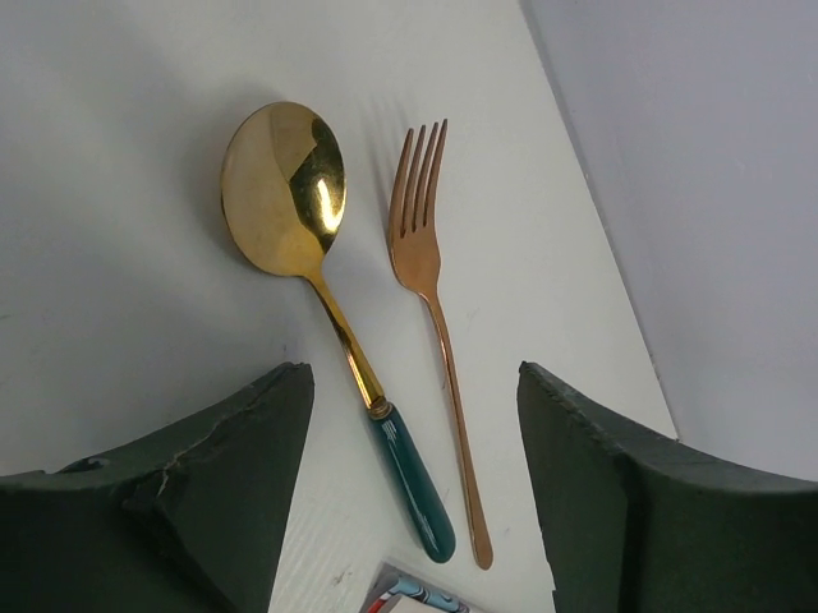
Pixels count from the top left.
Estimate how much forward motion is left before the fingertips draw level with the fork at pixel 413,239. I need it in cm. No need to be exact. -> About 5 cm.
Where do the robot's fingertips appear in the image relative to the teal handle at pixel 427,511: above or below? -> Above.
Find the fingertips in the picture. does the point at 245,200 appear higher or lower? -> Higher.
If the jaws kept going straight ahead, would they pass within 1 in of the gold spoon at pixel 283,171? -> Nope.
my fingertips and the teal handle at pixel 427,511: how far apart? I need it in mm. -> About 75 mm.
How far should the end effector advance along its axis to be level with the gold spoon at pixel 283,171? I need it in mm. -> About 26 mm.
